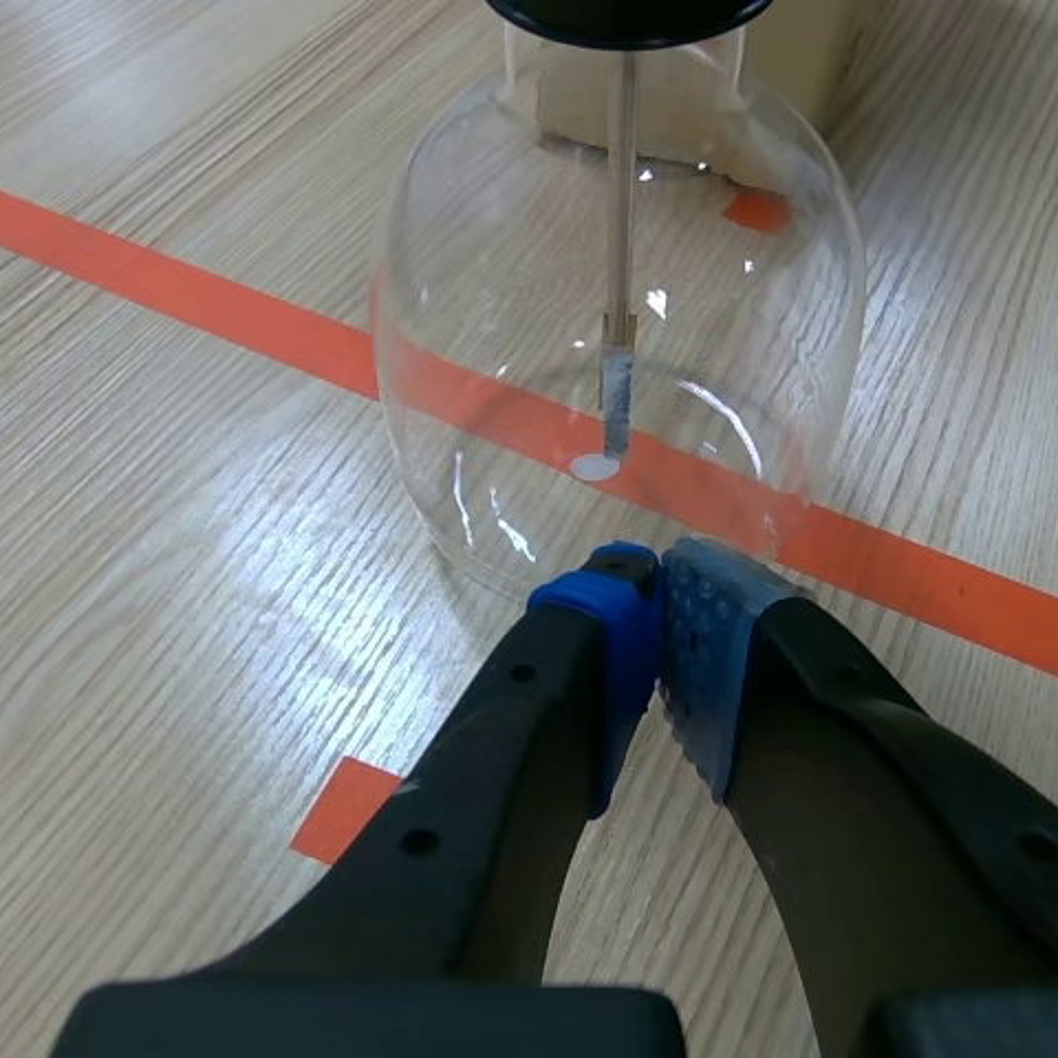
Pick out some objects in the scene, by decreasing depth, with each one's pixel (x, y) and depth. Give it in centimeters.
- clear glass bulb: [598, 450]; 21.1 cm
- beige cardboard box: [691, 100]; 11.3 cm

